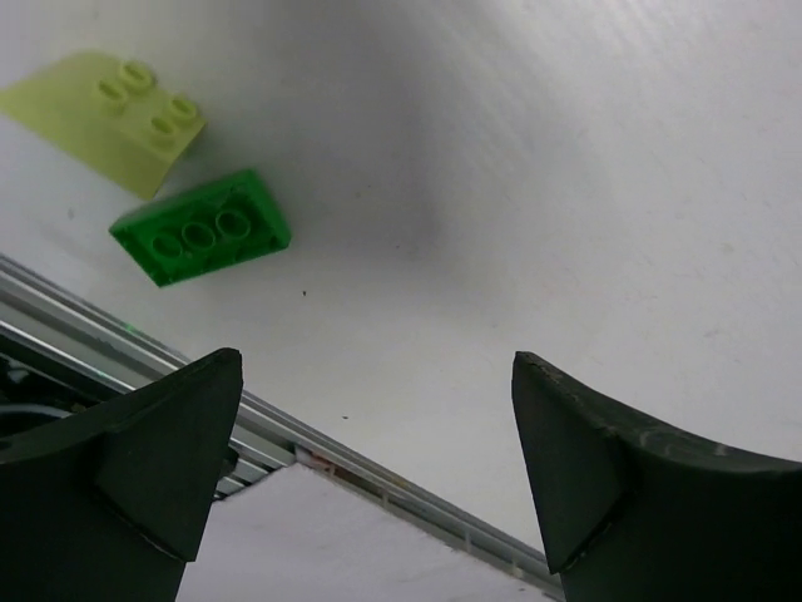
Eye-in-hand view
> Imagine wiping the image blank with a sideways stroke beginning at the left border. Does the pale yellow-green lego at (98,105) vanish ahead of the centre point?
yes
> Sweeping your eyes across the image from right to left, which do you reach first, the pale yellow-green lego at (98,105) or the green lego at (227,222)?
the green lego
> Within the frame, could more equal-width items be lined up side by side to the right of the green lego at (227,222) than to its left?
yes
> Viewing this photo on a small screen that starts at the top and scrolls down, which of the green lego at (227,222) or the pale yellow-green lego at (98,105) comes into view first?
the pale yellow-green lego
